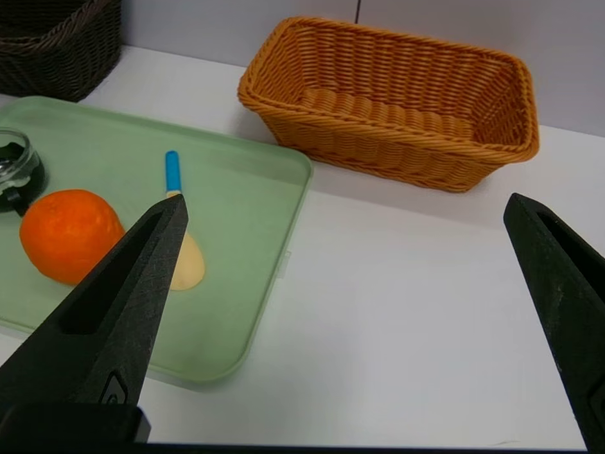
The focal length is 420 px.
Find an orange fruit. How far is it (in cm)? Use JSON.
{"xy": [72, 230], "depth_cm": 31.3}
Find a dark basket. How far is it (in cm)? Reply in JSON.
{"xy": [18, 43], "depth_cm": 42.3}
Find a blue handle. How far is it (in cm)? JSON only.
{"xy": [172, 157], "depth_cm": 45.0}
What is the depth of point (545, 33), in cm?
46.5
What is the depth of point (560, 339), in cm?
9.0
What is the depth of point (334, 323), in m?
0.351
